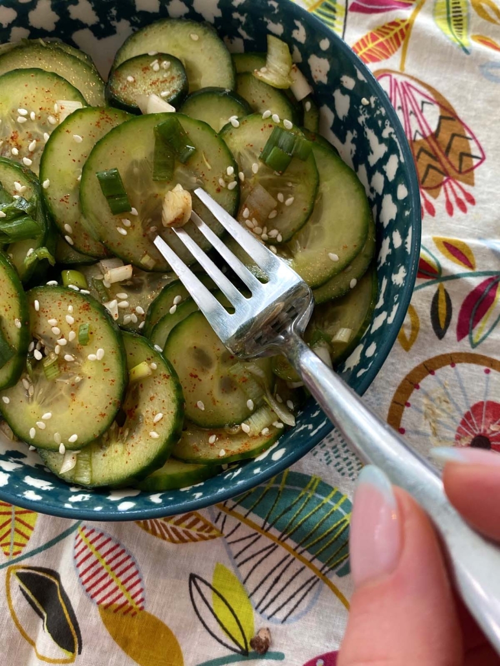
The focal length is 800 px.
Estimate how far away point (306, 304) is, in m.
0.225
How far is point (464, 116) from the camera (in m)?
0.279
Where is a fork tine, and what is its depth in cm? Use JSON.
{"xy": [241, 235], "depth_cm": 22.7}
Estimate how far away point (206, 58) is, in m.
0.249
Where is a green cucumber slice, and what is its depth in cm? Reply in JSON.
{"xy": [153, 191], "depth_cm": 23.6}
